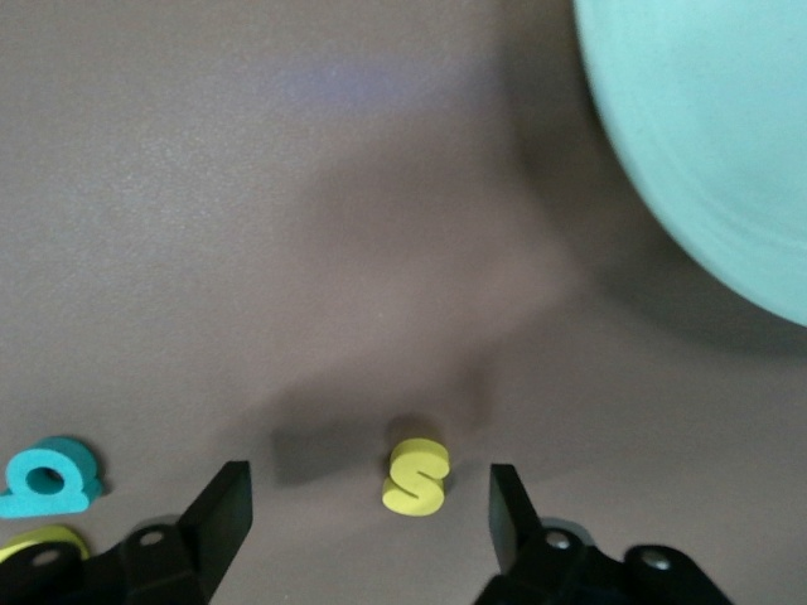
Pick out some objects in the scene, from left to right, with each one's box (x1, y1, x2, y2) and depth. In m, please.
1. blue foam letter: [0, 437, 102, 518]; 0.163 m
2. yellow foam letter: [0, 526, 90, 562]; 0.167 m
3. yellow foam letter: [382, 439, 450, 517]; 0.156 m
4. turquoise plate: [575, 0, 807, 325]; 0.128 m

